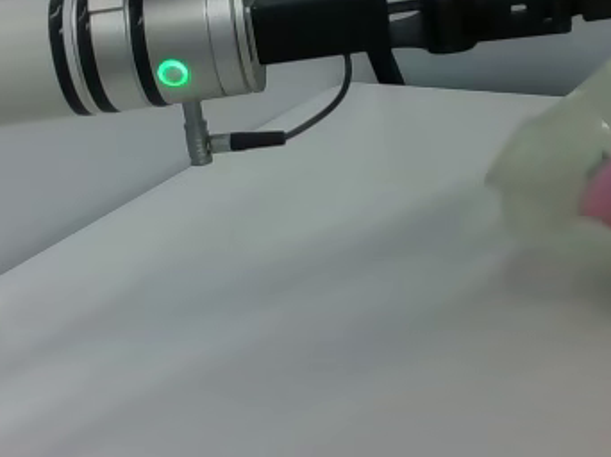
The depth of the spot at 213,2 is 0.428 m.
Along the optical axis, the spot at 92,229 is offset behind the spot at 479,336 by 0.372 m.
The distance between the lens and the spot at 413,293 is 0.560 m.
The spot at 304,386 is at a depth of 0.517 m.
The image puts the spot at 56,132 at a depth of 0.856 m.
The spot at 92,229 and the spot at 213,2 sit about 0.472 m from each other.
